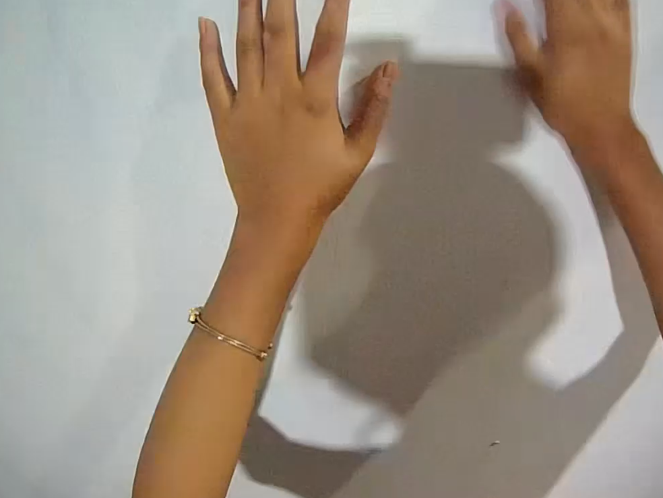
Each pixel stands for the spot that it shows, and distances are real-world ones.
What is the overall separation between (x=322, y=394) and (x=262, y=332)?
0.572 ft

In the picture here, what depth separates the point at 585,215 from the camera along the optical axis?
0.934 feet

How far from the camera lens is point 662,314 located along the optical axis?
9.06 inches

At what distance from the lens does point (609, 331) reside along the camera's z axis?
364 millimetres

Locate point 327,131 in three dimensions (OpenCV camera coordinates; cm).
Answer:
(-0.3, -6.7, 23.0)

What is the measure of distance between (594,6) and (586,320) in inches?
11.63

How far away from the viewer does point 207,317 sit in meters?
0.249

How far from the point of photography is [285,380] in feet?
1.232

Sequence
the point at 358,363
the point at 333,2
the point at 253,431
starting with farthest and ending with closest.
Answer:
the point at 253,431, the point at 358,363, the point at 333,2

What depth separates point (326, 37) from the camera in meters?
0.212

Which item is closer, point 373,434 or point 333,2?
point 333,2

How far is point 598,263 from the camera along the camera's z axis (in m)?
0.313

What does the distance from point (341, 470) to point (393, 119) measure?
415 millimetres

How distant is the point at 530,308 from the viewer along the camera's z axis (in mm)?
337

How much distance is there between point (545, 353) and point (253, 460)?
13.83 inches

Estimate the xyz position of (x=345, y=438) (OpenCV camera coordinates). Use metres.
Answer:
(0.010, 0.211, 0.428)

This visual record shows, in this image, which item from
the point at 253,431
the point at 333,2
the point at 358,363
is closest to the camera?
the point at 333,2

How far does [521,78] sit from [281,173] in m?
0.167

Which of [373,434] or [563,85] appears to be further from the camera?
[373,434]

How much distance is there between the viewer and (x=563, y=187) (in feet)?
0.891

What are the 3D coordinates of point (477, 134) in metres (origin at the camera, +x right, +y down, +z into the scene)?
(0.096, -0.076, 0.254)

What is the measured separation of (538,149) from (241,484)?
50.4 cm
